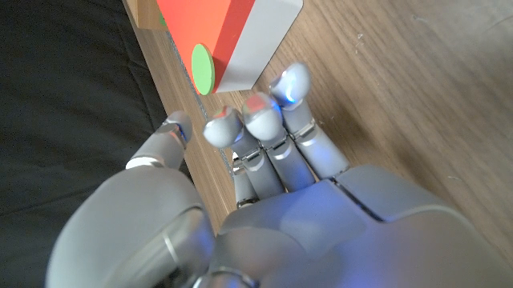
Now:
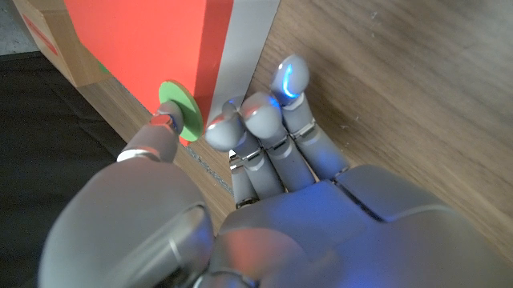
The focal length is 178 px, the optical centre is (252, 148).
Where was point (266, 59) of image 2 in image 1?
[281, 50]
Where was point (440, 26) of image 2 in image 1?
[400, 57]
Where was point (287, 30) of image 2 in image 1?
[300, 31]
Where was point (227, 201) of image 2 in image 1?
[220, 169]
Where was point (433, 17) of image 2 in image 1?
[397, 49]
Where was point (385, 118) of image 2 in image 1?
[352, 123]
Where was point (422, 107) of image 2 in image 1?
[377, 120]
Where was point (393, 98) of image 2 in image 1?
[360, 108]
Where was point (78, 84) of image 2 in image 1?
[139, 25]
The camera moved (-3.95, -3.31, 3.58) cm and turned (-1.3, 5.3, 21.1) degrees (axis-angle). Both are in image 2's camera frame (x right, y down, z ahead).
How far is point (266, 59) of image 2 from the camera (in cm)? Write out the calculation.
In image 1: (281, 50)
Lens distortion: small, but non-square pixels can throw off triangulation
Estimated depth ~ 16.8 cm
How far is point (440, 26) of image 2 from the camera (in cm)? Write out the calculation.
In image 1: (400, 57)
Lens distortion: small, but non-square pixels can throw off triangulation
Estimated depth ~ 10.0 cm
